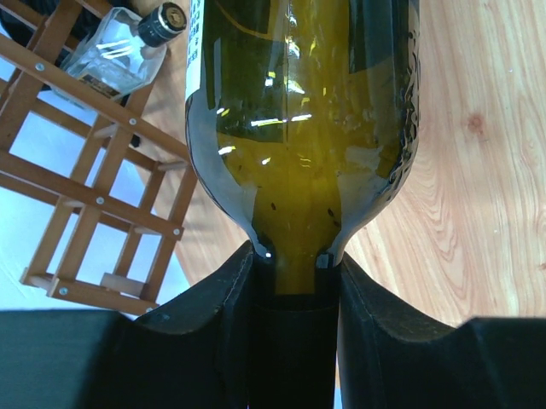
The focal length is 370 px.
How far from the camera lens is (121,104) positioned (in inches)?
18.59

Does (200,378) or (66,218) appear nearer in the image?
(200,378)

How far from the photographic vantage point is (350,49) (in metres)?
0.089

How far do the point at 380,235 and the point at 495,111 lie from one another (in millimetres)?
167

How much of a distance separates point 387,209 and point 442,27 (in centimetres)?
17.0

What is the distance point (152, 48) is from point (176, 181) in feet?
0.763

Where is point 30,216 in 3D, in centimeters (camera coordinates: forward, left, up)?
(61.0, 38.4, -1.8)

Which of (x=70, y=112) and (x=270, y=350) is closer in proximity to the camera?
(x=270, y=350)

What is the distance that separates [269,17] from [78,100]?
1.348 ft

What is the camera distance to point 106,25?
1.350ft

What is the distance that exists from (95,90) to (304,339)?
0.447m

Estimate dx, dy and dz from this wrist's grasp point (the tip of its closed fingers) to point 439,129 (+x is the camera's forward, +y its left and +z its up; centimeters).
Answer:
(15.1, -13.0, 8.4)

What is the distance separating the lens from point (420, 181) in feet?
1.084

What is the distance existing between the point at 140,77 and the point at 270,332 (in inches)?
16.40

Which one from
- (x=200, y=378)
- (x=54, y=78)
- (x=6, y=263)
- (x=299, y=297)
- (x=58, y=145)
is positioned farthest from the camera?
(x=58, y=145)

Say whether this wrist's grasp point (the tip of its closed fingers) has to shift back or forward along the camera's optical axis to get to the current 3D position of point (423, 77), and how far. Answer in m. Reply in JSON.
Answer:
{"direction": "forward", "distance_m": 0.144}

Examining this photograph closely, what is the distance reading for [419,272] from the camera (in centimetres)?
37.1

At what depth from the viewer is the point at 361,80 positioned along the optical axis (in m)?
0.092

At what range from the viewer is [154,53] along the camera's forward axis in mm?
426

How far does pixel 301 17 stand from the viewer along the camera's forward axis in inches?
3.44

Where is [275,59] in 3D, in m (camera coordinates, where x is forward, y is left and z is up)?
(0.090, -0.001, 0.036)

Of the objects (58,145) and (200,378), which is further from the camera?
(58,145)

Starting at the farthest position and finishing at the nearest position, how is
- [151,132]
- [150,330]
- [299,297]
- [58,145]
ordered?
1. [58,145]
2. [151,132]
3. [299,297]
4. [150,330]

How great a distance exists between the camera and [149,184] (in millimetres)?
594

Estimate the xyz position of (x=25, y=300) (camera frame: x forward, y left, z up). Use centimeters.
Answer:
(59.4, 38.3, -14.9)

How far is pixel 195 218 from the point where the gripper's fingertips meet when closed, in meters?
0.499

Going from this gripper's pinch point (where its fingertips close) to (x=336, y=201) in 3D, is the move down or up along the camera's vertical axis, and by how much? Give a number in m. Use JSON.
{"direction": "up", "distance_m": 0.021}
